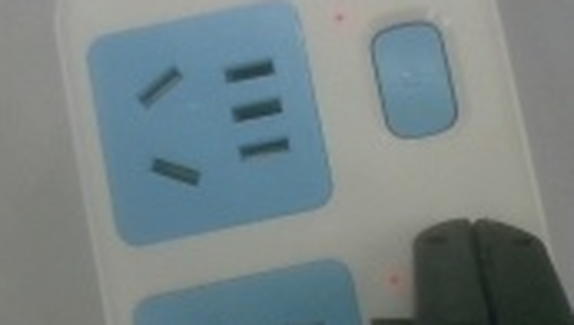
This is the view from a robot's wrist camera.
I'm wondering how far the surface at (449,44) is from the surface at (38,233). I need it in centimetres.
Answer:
roughly 8.9 cm
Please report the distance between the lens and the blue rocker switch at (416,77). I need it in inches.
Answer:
roughly 4.5 in
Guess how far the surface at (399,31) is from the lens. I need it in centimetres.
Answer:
roughly 11.6 cm
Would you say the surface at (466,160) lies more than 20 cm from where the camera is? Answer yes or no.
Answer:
no
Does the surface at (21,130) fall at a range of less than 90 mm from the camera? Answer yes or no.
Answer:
no
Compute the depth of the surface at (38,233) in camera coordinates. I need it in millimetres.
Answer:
roughly 152 mm
